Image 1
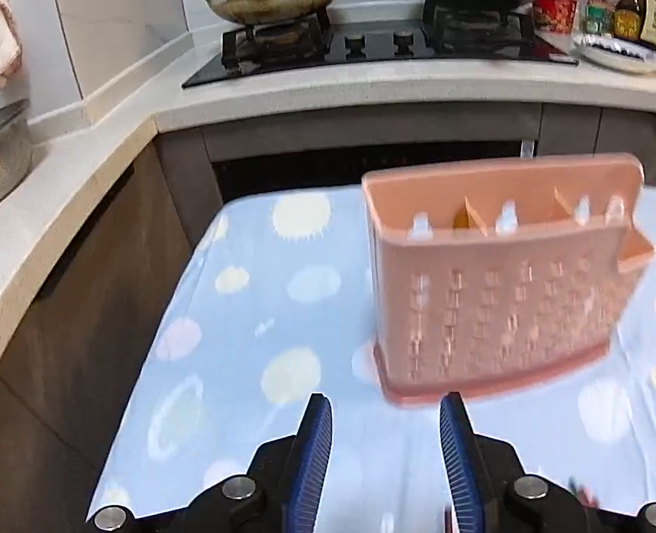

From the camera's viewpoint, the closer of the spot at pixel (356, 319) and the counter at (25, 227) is the spot at pixel (356, 319).
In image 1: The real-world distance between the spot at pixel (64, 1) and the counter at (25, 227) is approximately 447 mm.
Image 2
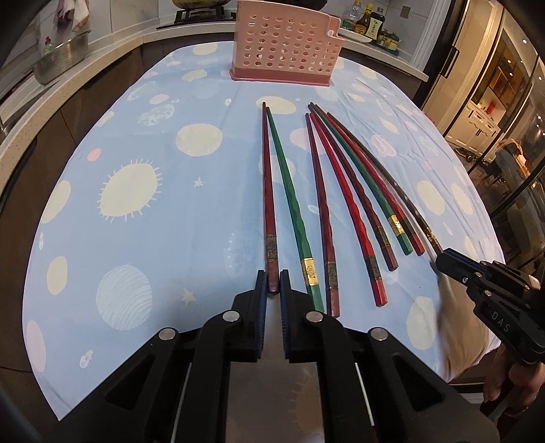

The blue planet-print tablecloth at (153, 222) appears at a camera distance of 142 mm.
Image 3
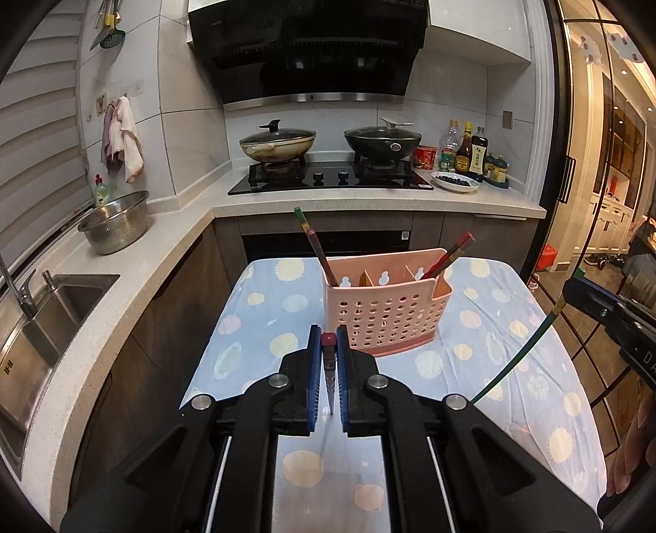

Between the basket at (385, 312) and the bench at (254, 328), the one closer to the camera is the basket.
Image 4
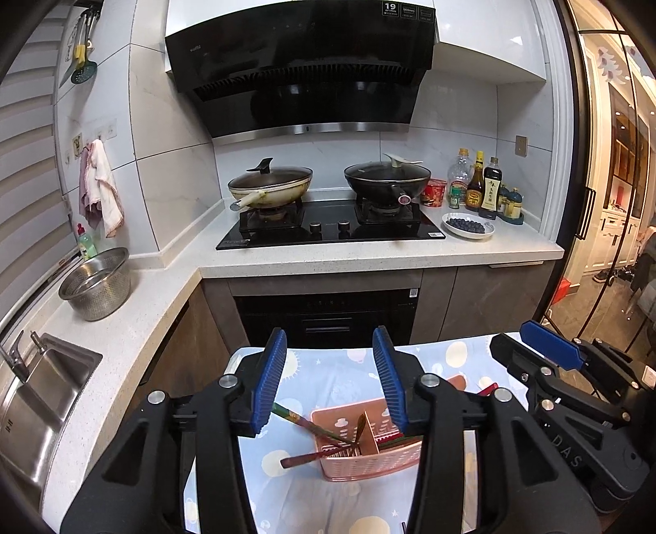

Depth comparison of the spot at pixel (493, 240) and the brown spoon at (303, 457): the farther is the spot at pixel (493, 240).
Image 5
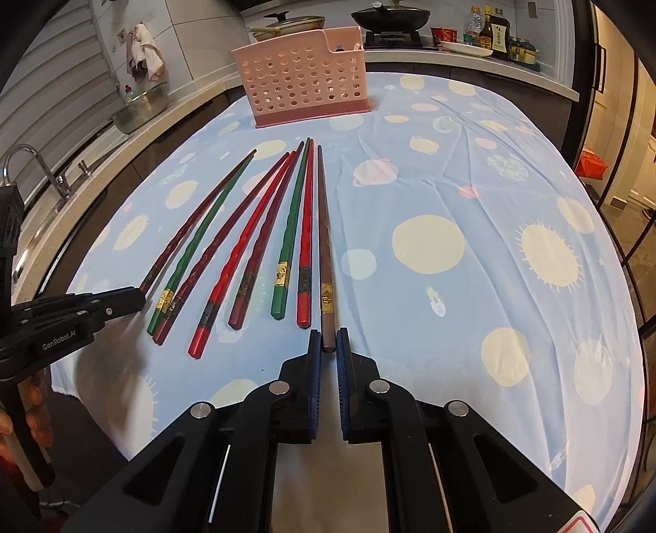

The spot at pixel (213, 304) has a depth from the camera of 158 mm.
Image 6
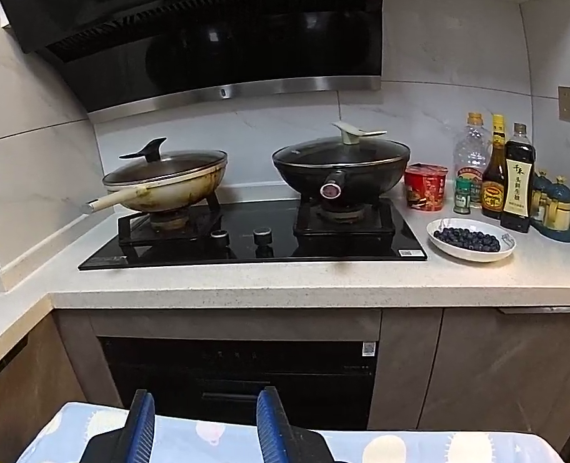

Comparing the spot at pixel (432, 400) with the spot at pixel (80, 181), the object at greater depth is the spot at pixel (80, 181).
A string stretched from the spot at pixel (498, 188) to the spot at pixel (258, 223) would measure 652 mm.
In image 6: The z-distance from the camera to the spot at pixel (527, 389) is 698 mm.
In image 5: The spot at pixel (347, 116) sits 316 mm from the camera.
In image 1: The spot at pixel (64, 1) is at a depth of 575 mm.
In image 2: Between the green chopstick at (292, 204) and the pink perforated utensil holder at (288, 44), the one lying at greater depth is the pink perforated utensil holder.
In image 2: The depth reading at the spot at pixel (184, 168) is 172 mm.
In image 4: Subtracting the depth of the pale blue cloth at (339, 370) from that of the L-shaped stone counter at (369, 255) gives 265 mm.
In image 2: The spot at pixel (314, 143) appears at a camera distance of 213 mm.
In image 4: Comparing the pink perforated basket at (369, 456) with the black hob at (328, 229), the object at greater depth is the black hob.
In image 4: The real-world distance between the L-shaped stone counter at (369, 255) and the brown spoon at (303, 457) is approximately 593 mm.
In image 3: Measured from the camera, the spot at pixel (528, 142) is 769 mm away.
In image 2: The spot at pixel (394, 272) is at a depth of 150 mm.
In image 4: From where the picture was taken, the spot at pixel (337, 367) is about 430 mm away.
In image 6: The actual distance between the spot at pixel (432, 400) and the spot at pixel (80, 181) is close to 1130 mm.
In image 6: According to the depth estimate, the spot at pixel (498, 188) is 924 mm from the camera.
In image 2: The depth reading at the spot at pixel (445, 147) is 314 mm.
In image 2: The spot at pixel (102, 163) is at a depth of 163 mm.
